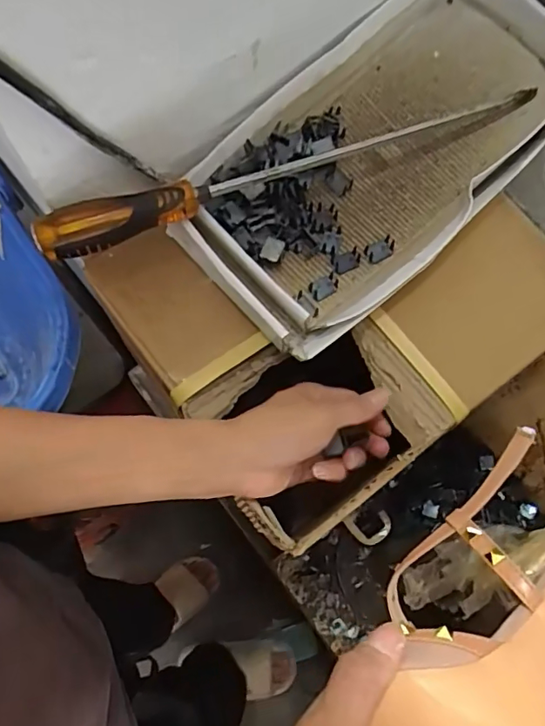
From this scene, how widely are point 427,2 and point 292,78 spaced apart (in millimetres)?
141

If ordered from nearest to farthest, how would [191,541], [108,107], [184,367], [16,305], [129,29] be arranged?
[129,29] → [108,107] → [184,367] → [16,305] → [191,541]

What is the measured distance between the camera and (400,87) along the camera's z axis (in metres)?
0.464

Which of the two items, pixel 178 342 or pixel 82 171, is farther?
pixel 178 342

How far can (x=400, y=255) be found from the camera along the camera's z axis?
16.68 inches

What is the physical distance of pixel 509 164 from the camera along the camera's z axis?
0.437 meters

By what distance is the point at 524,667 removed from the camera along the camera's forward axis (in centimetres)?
21.9

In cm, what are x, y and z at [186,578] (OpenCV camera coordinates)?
(-19.5, 49.0, 115.5)

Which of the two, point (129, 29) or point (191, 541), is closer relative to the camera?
point (129, 29)

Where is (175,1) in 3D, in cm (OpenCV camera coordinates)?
(-5.6, -20.6, 32.1)

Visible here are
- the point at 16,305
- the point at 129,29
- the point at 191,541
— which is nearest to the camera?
the point at 129,29

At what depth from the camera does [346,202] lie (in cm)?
43.9

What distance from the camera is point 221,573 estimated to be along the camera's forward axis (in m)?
1.218

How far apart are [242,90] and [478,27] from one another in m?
0.207

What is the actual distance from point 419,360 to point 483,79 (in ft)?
0.779

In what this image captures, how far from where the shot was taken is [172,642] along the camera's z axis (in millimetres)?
1170

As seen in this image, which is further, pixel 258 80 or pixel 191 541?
pixel 191 541

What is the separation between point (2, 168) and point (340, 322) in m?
0.377

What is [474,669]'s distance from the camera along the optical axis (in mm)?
216

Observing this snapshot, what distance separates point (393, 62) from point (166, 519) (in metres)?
1.017

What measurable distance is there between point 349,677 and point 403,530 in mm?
462

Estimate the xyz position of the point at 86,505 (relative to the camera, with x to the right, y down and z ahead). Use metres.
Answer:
(-0.126, 0.097, 0.348)

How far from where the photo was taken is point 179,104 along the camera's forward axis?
387mm
